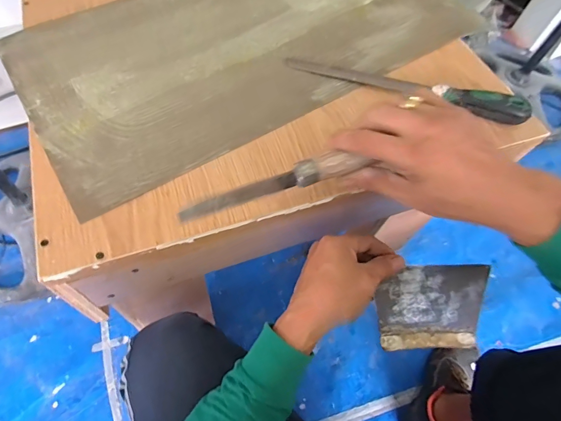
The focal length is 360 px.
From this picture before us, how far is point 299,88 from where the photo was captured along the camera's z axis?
1.554ft

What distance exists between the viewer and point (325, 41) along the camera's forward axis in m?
0.522

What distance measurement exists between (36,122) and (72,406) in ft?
2.289

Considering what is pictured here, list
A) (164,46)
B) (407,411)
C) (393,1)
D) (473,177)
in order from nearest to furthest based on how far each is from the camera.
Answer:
(473,177) < (164,46) < (393,1) < (407,411)

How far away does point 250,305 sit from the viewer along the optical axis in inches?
37.09

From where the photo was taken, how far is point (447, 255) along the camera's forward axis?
1083 mm

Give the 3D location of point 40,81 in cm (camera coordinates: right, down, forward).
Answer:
(-30.7, -16.5, 43.8)

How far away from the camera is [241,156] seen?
16.31 inches

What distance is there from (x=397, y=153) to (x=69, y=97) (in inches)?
15.24

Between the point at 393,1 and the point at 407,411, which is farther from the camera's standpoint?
the point at 407,411

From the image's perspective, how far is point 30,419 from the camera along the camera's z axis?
76.9cm

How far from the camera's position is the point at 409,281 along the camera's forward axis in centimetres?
43.8

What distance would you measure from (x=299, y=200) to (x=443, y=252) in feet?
2.745

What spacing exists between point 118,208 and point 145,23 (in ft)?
1.015

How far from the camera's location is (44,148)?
0.388 metres

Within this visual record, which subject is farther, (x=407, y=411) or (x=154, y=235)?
(x=407, y=411)

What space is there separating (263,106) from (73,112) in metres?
0.230

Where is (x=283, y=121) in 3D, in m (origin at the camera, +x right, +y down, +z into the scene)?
(0.002, -0.109, 0.446)

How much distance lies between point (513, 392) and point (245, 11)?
74.2 centimetres

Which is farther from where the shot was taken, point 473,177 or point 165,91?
point 165,91

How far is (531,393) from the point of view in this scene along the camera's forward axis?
0.593 meters

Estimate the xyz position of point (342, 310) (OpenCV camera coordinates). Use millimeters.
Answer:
(59, 98, 358)

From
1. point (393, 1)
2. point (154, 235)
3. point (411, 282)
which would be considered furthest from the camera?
point (393, 1)
